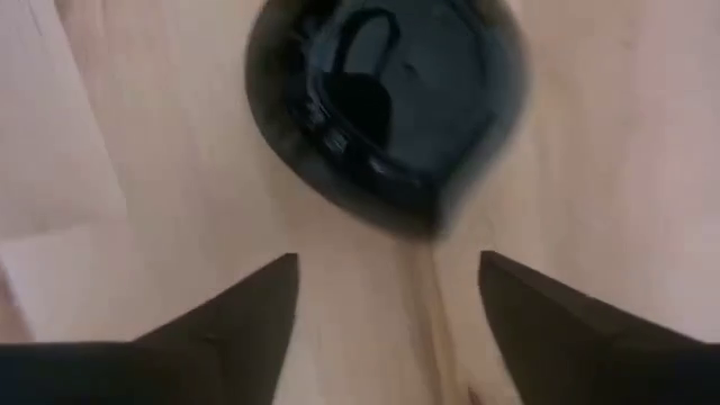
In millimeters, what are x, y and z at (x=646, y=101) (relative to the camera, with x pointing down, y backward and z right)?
(-36, -126, 100)

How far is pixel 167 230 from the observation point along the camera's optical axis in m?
0.123

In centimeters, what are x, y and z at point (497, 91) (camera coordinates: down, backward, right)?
(-3.7, -11.9, 4.6)

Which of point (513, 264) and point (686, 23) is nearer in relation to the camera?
point (513, 264)

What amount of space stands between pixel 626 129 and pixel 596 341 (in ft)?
0.324

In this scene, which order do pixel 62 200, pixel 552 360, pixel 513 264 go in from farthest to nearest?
pixel 62 200
pixel 513 264
pixel 552 360

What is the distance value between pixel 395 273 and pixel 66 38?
0.128 metres

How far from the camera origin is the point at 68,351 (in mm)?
34

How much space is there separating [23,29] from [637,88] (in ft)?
0.641

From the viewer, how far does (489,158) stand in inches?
4.88

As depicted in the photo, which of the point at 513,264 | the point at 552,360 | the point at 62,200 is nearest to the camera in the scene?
the point at 552,360

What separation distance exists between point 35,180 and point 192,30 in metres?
0.070

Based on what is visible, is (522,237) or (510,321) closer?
(510,321)

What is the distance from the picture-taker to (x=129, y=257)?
0.408 ft

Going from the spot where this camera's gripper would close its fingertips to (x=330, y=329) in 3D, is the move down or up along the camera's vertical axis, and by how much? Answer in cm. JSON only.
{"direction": "down", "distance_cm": 2.7}

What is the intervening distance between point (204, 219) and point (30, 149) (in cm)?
5.7

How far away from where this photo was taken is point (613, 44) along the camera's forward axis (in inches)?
4.74

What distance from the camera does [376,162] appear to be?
0.120 m

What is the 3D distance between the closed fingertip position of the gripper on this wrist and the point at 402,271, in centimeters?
2.6

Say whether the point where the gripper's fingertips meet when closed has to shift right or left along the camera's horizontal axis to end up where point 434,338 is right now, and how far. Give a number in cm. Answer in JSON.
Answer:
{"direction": "right", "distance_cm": 1.9}

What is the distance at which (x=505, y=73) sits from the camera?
117 millimetres

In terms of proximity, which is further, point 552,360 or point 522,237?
point 522,237

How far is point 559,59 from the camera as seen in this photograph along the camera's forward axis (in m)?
0.120

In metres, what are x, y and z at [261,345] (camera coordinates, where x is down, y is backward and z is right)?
(0.029, -0.075, -0.020)

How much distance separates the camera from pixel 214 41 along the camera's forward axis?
0.111 m

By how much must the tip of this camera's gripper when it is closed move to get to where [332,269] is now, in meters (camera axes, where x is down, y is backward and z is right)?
(0.004, -0.022, -0.020)

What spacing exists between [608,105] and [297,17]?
4.24 inches
